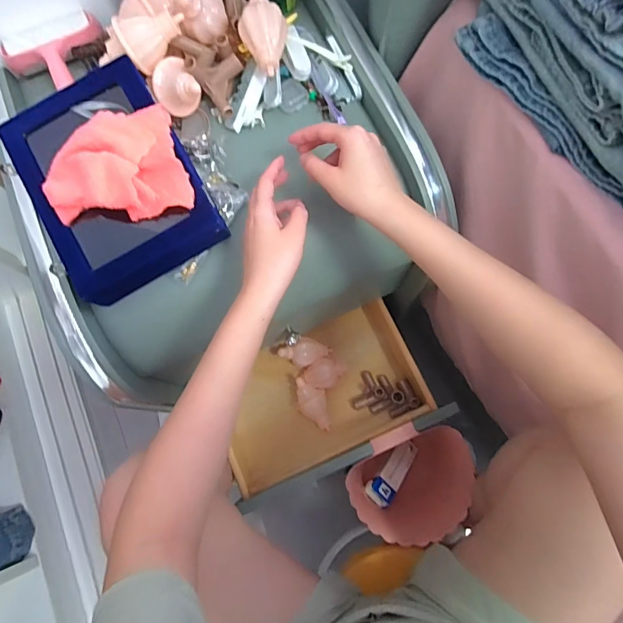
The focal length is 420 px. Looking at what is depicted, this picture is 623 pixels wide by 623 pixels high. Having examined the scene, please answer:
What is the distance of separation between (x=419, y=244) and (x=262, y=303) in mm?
139

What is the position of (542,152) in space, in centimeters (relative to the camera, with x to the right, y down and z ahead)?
(21.2, -14.6, 38.4)

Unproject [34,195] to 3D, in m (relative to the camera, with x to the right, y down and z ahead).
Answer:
(-0.273, -0.114, 0.414)

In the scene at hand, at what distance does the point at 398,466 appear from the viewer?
2.310ft

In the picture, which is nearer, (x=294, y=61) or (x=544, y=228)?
(x=544, y=228)

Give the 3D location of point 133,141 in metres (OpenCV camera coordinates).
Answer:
(-0.168, -0.160, 0.394)

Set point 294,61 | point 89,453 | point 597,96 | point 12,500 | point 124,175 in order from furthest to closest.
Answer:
point 89,453, point 12,500, point 294,61, point 124,175, point 597,96

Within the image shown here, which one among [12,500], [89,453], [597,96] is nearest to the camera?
[597,96]

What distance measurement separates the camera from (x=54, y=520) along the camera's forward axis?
31.00 inches

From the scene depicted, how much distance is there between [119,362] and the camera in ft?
1.54

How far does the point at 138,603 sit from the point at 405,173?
1.496 feet

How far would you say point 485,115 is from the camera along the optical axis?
429 mm

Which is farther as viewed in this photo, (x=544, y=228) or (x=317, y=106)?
(x=317, y=106)

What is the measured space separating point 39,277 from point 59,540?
594 mm

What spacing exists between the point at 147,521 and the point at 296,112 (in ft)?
1.45

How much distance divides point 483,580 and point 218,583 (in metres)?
0.28

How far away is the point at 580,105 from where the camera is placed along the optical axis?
1.129 feet

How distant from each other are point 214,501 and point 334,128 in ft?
1.37

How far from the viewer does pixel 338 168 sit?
378 mm

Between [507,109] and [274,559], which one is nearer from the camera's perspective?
[507,109]

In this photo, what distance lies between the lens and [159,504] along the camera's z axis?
31.2 centimetres

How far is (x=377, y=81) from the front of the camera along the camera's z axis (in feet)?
1.60

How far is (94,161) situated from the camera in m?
0.38
